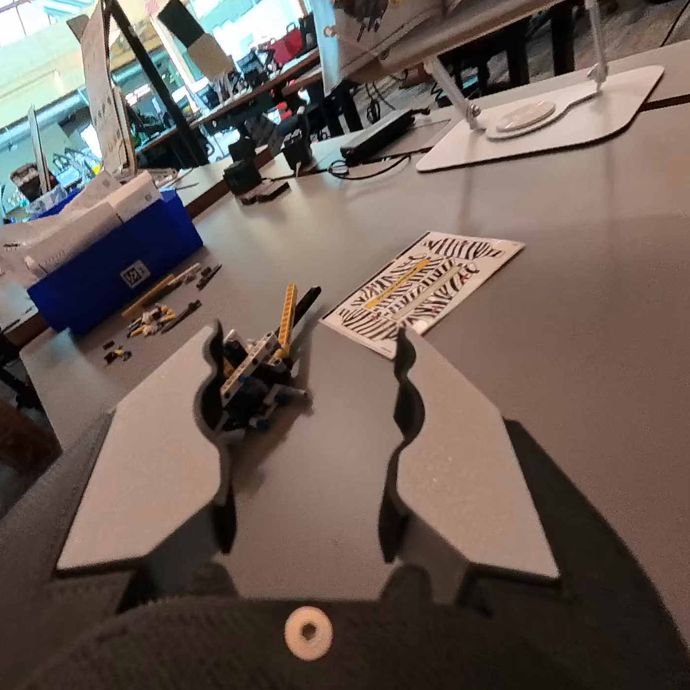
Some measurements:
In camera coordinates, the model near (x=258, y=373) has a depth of 30.1 centimeters.
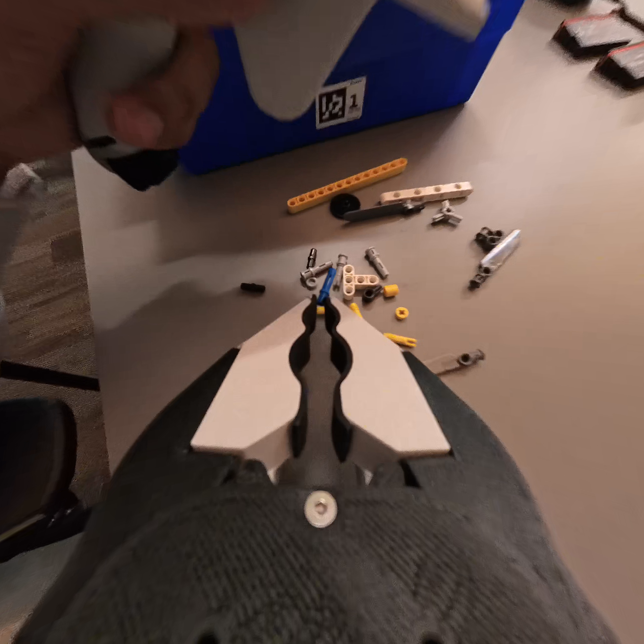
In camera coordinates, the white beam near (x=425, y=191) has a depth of 20.8 centimeters.
